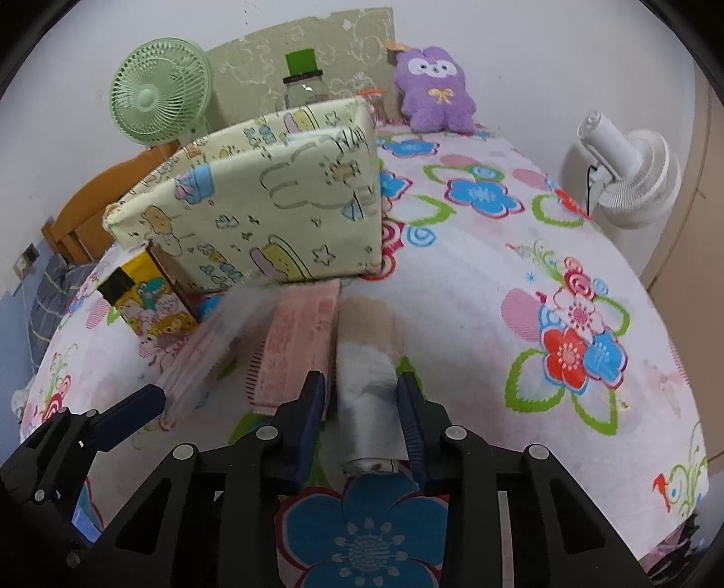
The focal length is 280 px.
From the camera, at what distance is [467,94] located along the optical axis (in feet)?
1.201

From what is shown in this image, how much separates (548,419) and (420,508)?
0.074 m

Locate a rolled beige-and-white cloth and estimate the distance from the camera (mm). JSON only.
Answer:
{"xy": [369, 366], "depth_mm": 126}

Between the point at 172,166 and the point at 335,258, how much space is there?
200 mm

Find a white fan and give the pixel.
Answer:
(628, 167)

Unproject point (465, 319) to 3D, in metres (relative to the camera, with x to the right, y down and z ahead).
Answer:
(0.061, 0.005, 0.153)

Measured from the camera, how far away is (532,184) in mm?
254

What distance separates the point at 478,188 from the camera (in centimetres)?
25.1

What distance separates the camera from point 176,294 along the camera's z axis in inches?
6.21

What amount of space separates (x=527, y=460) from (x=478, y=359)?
0.078 meters

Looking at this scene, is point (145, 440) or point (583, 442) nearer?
point (583, 442)

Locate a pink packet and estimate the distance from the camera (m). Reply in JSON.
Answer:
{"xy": [300, 336], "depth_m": 0.151}

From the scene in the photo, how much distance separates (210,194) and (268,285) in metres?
0.078

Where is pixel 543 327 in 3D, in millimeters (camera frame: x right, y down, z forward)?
(109, 11, 140)

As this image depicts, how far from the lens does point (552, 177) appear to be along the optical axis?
56.3 cm

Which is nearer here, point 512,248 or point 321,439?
point 321,439

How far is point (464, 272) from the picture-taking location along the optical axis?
0.177 m

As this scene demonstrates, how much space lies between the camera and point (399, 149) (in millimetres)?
351

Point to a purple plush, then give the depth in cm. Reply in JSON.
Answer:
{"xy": [435, 89], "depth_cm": 35.6}

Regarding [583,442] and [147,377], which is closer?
[583,442]

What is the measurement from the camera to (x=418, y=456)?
74 millimetres
